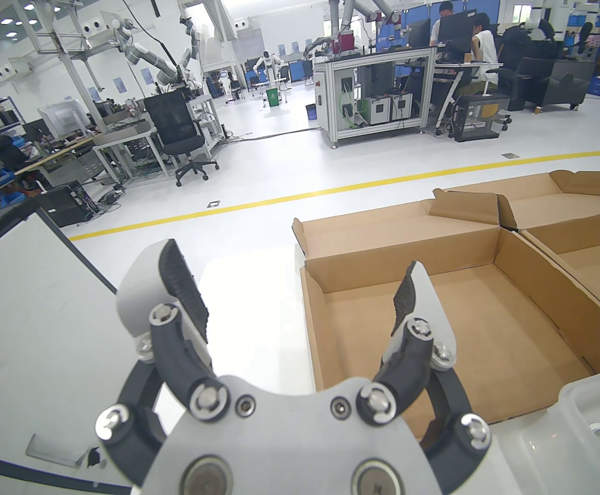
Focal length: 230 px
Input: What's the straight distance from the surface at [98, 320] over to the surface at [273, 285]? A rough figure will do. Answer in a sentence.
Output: From the surface at [98, 320] to the surface at [273, 285] it is 40 cm.
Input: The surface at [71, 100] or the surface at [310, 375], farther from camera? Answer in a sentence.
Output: Of the surface at [71, 100] and the surface at [310, 375], the one farther from the camera is the surface at [71, 100].
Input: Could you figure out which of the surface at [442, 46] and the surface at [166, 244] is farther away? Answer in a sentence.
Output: In terms of distance to the camera, between the surface at [442, 46] and the surface at [166, 244] the larger belongs to the surface at [442, 46].
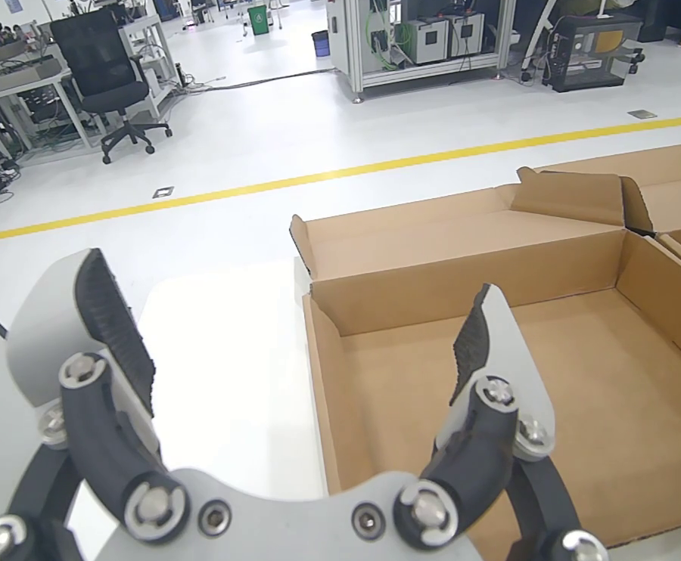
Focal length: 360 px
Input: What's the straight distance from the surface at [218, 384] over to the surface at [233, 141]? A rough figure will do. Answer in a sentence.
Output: From the surface at [218, 384] to the surface at [233, 141] it is 260 cm.
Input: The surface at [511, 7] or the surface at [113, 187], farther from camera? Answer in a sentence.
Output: Of the surface at [511, 7] and the surface at [113, 187], the one farther from the camera is the surface at [511, 7].
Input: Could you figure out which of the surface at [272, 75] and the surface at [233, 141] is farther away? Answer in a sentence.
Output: In terms of distance to the camera, between the surface at [272, 75] and the surface at [233, 141] the larger belongs to the surface at [272, 75].
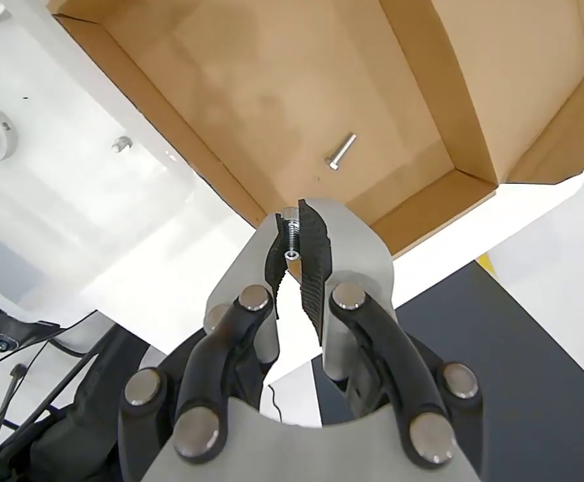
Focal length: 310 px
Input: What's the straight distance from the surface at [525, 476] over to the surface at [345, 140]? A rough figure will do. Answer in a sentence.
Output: From the surface at [525, 476] to the surface at [345, 140] it is 82 cm.
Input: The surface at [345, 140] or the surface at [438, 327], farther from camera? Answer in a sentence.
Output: Of the surface at [345, 140] and the surface at [438, 327], the one farther from the camera is the surface at [438, 327].
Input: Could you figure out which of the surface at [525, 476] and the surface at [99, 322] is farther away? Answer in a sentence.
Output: In terms of distance to the camera, between the surface at [525, 476] and the surface at [99, 322] the larger belongs to the surface at [99, 322].
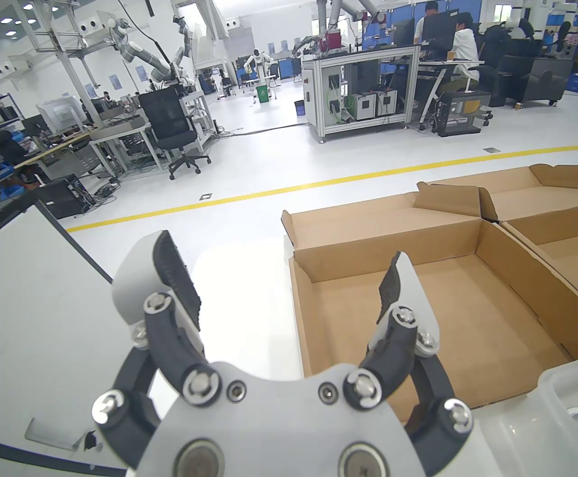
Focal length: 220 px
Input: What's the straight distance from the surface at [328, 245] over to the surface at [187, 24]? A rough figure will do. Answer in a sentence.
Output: From the surface at [328, 245] to the surface at [187, 24] it is 472 cm.
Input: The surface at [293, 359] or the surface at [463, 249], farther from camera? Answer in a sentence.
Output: Of the surface at [293, 359] and the surface at [463, 249], the one farther from the camera is the surface at [463, 249].
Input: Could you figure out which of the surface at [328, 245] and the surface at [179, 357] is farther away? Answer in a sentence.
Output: In terms of distance to the camera, between the surface at [328, 245] and the surface at [179, 357] the larger belongs to the surface at [328, 245].
